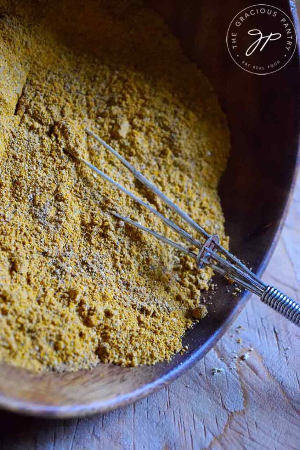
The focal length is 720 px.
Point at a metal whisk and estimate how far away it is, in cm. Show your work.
Pixel: (205, 249)
Edges: (71, 154), (298, 321)
Apparent size = √((298 - 71)² + (321 - 154)²) = 282 px
Physical size ≈ 14.0 cm
Distance = focal length · physical size / apparent size = 720 · 14.0 / 282 = 35.7 cm
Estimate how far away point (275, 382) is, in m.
0.366
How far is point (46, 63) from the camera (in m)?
0.365
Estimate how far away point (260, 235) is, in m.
0.388
